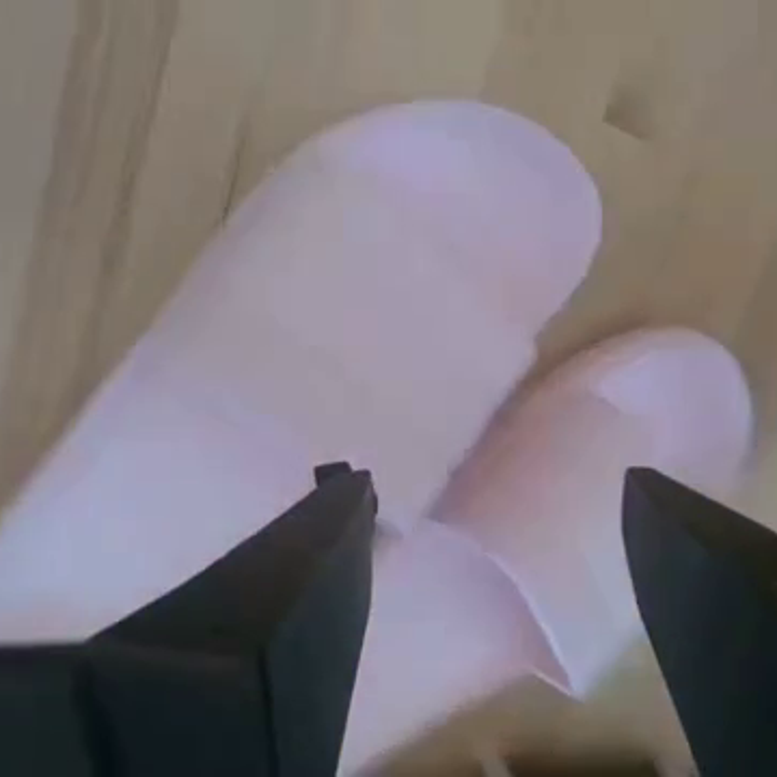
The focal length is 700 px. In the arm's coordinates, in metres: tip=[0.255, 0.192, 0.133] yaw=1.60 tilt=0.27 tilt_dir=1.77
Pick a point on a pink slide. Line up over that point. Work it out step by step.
Pink slide: pixel (333, 348)
Where the gripper would land: (366, 315)
Gap right in the image: about -0.011 m
Gap up in the image: about -0.010 m
Image right, in the arm's axes = (cos(yaw), sin(yaw)) = (cos(1.60), sin(1.60)) = (-0.029, 1.000)
Image up, in the arm's axes = (-sin(yaw), cos(yaw)) = (-1.000, -0.029)
Move = gap right * image right + gap up * image up = -0.011 * (-0.029, 1.000) + (-0.010) * (-1.000, -0.029) = (0.010, -0.011) m
Target = tip + move = (0.255, 0.192) + (0.010, -0.011) = (0.265, 0.181) m
Distance to move = sqrt(0.010^2 + (-0.011)^2) = 0.015 m
Lined up to begin with (within 0.02 m)? 0.015 < 0.02, so yes
